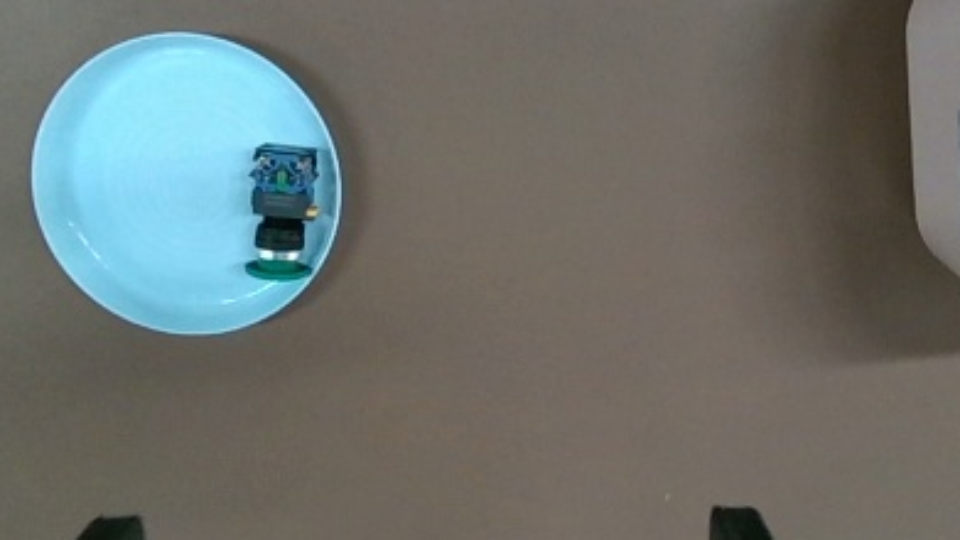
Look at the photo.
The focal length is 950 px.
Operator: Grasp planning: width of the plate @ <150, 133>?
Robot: My estimate is 0.185 m.
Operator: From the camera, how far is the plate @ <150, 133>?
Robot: The depth is 0.578 m.
